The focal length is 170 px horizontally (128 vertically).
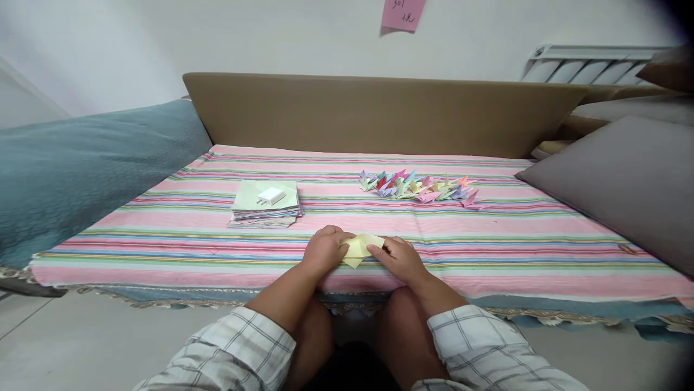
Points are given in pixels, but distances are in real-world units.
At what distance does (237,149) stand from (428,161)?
2.758 feet

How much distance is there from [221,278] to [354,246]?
271 mm

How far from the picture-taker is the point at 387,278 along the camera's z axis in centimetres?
33.4

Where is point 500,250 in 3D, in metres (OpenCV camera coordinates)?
(0.347, 0.156, 0.376)

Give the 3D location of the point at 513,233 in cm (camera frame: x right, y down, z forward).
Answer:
(41.8, 11.9, 41.7)

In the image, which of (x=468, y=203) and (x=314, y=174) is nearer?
(x=468, y=203)

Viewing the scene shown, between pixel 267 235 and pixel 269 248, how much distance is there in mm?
41

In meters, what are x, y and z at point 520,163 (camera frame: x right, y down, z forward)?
(0.818, -0.196, 0.785)

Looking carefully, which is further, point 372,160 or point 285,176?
point 372,160

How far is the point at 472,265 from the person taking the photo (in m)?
0.35

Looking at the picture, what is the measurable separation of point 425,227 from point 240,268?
1.395 feet

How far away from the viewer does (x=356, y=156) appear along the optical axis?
0.72 meters

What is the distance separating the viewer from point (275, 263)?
339 millimetres

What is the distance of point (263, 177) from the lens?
0.59 meters

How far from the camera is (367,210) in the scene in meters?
0.46

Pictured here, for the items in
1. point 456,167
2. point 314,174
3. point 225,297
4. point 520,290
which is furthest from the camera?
point 456,167

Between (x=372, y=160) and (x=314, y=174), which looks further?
(x=372, y=160)

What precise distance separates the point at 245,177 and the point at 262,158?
144 millimetres

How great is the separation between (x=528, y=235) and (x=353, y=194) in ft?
1.46

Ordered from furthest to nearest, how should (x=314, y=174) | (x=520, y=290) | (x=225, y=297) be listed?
1. (x=314, y=174)
2. (x=225, y=297)
3. (x=520, y=290)

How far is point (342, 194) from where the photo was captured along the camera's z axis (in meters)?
0.53

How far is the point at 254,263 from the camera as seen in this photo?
1.110 ft

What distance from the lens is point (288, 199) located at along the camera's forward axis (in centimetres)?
40.7
